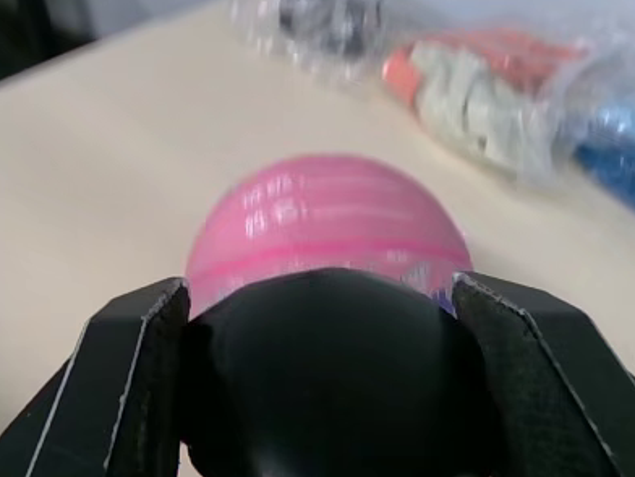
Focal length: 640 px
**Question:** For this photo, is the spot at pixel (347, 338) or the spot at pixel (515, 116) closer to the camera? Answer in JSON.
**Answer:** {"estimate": "spot at pixel (347, 338)"}

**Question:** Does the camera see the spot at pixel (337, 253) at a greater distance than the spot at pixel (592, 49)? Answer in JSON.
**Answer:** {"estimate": false}

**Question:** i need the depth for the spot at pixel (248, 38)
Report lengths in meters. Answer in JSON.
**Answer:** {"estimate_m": 0.816}

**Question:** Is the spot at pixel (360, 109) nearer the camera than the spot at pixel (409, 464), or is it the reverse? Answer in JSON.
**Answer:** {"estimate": "spot at pixel (409, 464)"}

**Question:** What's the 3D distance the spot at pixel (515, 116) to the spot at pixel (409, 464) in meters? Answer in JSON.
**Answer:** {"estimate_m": 0.568}

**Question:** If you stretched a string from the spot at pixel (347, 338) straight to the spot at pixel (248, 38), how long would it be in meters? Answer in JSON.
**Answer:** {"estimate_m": 0.788}

